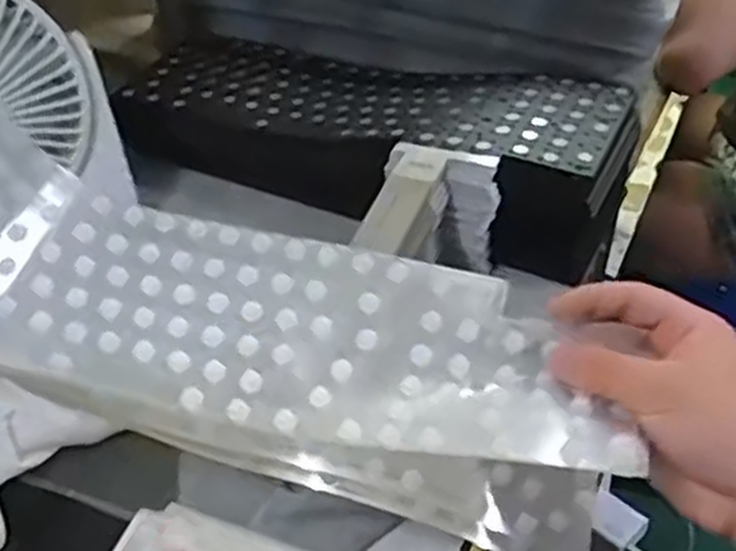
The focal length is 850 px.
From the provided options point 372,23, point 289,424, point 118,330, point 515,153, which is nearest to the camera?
point 289,424

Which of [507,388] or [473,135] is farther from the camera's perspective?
[473,135]

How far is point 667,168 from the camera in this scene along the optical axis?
3.841ft

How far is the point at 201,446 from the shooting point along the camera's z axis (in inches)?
17.55

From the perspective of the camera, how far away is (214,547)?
38.1cm

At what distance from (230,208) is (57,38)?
0.184 meters

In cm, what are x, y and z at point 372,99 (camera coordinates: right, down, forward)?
(0.3, -13.0, 64.3)

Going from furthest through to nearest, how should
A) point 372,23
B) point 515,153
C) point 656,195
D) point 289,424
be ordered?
point 656,195 → point 372,23 → point 515,153 → point 289,424

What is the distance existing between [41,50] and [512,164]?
0.970 feet

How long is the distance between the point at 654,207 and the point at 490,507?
84.0 centimetres

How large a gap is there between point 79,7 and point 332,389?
74.4 cm

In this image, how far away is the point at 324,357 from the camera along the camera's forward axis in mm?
424

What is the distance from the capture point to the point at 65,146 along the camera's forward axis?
558 mm

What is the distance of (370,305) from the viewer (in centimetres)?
43.4

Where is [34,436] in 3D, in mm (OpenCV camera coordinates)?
(-179, 87, 455)

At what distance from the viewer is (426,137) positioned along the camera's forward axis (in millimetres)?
565

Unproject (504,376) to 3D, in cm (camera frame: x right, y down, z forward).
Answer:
(6.6, 4.9, 41.1)

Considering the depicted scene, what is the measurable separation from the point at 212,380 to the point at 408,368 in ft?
0.317

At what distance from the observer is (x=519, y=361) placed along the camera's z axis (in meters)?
0.417

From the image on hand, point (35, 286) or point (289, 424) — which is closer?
point (289, 424)

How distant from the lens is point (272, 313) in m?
0.438

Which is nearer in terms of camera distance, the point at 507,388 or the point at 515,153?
the point at 507,388

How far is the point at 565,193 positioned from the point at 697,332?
0.505 feet
